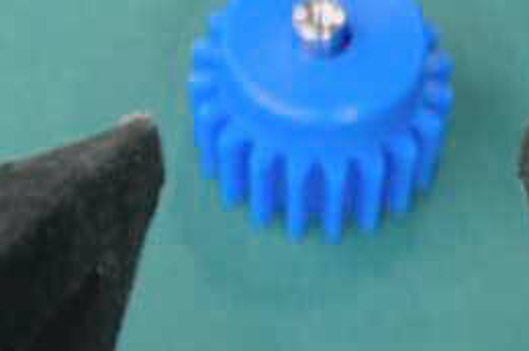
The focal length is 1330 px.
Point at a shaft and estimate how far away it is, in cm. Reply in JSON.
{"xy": [321, 19], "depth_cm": 30.6}
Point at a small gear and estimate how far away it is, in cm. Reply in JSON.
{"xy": [319, 101], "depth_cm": 30.1}
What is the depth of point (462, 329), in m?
0.321
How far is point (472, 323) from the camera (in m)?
0.322
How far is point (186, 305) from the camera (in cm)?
32.0
